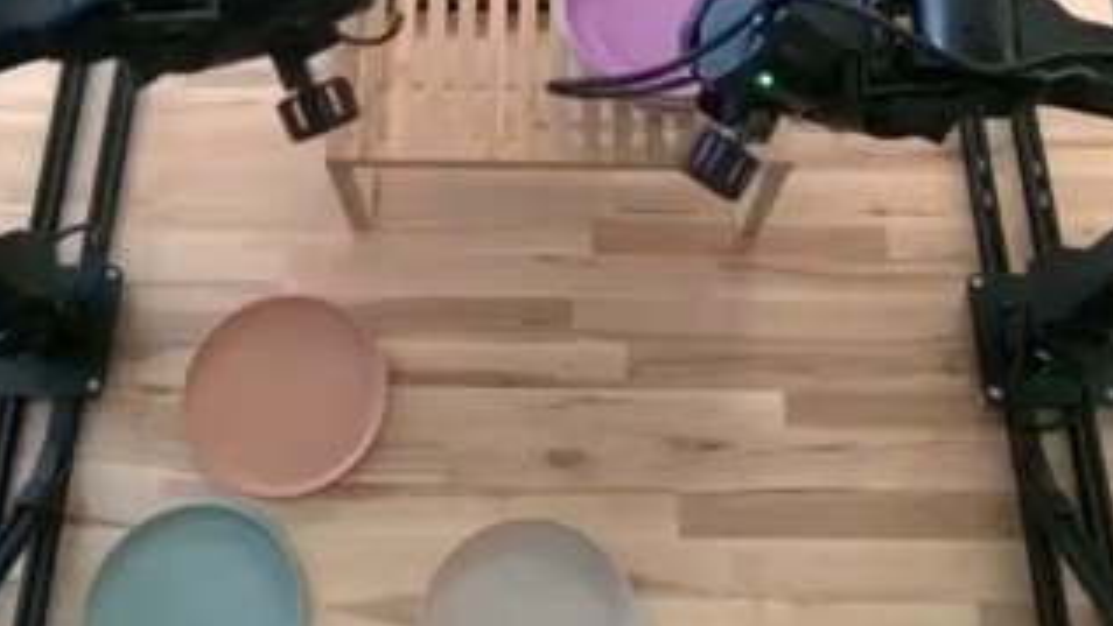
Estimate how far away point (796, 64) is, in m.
0.601
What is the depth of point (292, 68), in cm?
78.6
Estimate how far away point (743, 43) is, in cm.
60.8
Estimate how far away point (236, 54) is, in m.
0.700
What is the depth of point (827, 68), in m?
0.608
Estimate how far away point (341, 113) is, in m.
0.777
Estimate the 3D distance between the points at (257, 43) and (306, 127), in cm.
8.8
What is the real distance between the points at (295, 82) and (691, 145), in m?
0.280
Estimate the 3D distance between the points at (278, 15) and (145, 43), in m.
0.078
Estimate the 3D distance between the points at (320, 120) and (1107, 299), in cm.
62.2
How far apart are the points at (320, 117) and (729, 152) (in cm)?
28.3
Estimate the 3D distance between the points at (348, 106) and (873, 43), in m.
0.358
